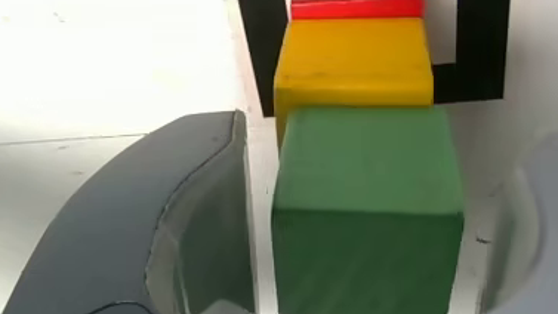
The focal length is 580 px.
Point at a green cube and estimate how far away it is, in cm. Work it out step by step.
Position in the image: (367, 221)
Endpoints: (273, 219), (462, 219)
Size in pixels = 462 - 273 = 189 px
Physical size ~ 3.8 cm
Depth = focal length * physical size / size in pixels = 580 * 3.8 / 189 = 11.7 cm
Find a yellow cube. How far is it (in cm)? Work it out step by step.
Position in the image: (338, 62)
Endpoints: (275, 83), (428, 58)
Size in pixels = sqrt((428 - 275)**2 + (83 - 58)**2) = 155 px
Physical size ~ 4.1 cm
Depth = focal length * physical size / size in pixels = 580 * 4.1 / 155 = 15.3 cm
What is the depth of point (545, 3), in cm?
20.3
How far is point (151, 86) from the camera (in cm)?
25.4
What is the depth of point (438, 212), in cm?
11.4
